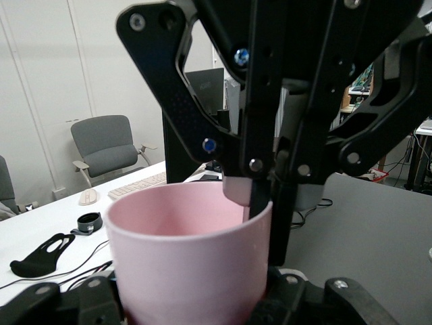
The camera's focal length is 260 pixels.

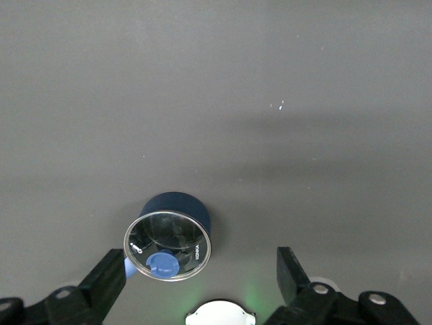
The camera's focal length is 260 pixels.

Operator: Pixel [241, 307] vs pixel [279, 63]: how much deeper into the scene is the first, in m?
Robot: 0.24 m
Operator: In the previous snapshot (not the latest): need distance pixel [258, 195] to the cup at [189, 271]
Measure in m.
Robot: 0.04 m
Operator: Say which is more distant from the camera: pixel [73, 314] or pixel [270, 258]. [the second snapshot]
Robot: Pixel [270, 258]
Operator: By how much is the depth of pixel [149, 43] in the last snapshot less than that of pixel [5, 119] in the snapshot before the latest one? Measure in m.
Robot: 1.28 m
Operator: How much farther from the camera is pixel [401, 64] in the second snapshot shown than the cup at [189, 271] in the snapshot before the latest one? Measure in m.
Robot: 0.37 m
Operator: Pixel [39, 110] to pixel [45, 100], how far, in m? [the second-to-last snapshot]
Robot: 0.08 m
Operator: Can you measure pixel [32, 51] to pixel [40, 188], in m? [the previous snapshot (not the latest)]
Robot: 0.96 m
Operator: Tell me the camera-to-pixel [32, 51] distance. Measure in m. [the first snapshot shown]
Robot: 1.75 m
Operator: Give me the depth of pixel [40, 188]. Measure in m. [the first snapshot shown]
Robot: 1.96 m
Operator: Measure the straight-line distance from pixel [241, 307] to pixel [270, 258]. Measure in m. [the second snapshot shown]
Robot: 0.18 m
